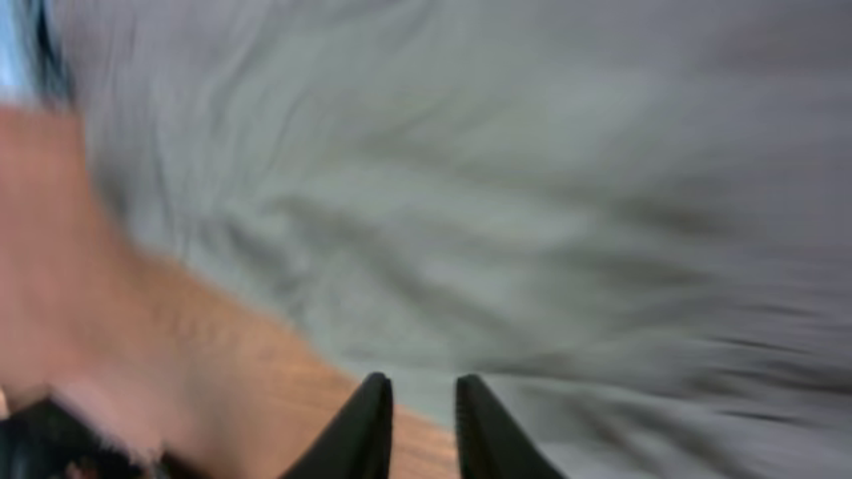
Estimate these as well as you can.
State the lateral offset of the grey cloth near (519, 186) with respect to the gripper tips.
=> With respect to the gripper tips, the lateral displacement of the grey cloth near (519, 186) is 1.8 in to the right.
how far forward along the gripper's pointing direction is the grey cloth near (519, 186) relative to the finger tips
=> To be level with the grey cloth near (519, 186), the gripper must still advance 4.9 in.
